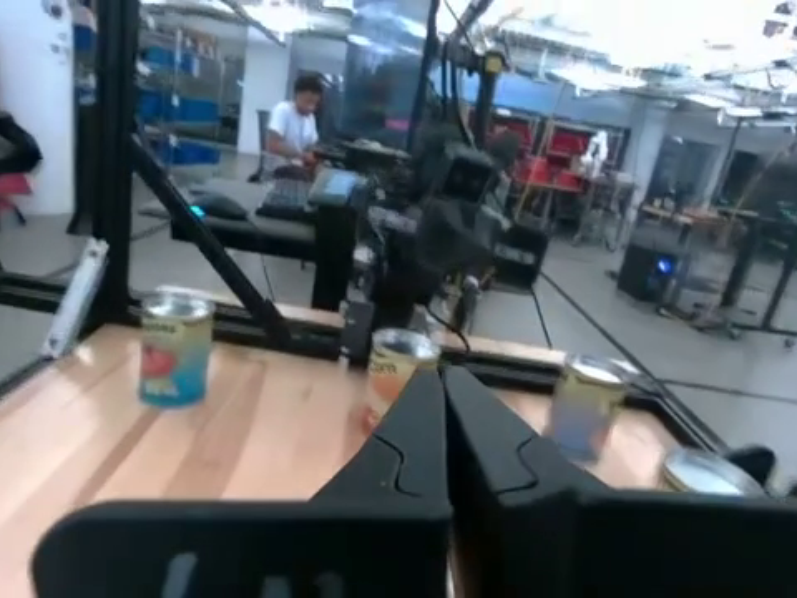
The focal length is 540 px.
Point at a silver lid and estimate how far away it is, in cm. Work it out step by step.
Pixel: (698, 472)
Edges: (661, 466), (750, 477)
Span in pixels = √((750 - 661)² + (477 - 466)²) = 90 px
Physical span ≈ 7.0 cm
Distance from the camera = focal length × physical span / span in pixels = 540 × 7.0 / 90 = 42.0 cm
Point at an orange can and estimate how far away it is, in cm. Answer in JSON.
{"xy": [407, 351], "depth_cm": 52.9}
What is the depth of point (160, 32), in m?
4.222
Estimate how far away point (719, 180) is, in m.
4.633
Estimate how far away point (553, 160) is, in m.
5.045
